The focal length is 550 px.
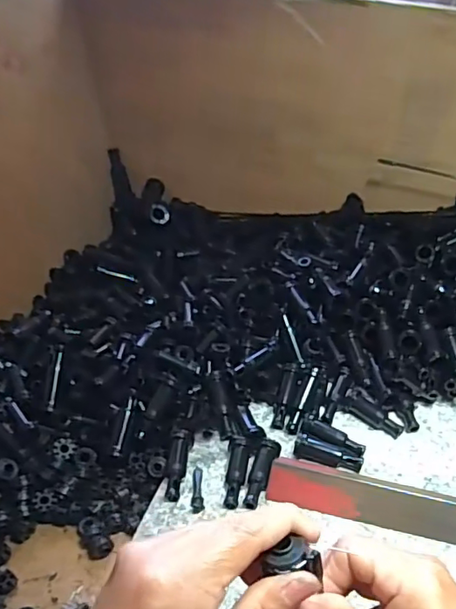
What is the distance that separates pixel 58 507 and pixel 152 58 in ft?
1.87

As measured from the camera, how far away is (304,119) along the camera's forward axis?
2.565 ft

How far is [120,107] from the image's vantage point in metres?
0.86

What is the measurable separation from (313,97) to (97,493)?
54.4 cm

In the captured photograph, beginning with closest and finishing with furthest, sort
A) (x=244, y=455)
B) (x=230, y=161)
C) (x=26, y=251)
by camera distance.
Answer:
(x=244, y=455), (x=26, y=251), (x=230, y=161)

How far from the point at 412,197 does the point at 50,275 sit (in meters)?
0.47

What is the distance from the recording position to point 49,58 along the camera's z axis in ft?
2.48

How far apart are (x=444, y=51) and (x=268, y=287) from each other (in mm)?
323

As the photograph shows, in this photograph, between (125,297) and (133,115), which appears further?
(133,115)

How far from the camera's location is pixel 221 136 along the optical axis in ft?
2.76

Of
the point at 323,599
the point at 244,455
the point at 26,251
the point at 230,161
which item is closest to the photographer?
the point at 323,599

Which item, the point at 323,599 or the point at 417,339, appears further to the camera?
the point at 417,339

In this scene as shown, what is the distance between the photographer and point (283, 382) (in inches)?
21.99

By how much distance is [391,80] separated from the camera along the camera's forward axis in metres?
0.70

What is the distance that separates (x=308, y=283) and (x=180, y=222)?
0.888 feet

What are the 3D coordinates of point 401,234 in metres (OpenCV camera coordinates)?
(0.211, -0.078, 0.675)

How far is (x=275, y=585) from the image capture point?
0.20 m

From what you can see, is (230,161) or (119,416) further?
(230,161)

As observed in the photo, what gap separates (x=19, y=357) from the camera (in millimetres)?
613

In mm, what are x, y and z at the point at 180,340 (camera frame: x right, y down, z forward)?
(-46, 45, 602)

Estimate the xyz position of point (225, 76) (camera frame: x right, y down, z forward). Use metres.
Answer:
(0.009, -0.268, 0.800)

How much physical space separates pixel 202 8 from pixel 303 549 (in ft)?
2.30

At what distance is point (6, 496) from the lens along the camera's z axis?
0.51 m
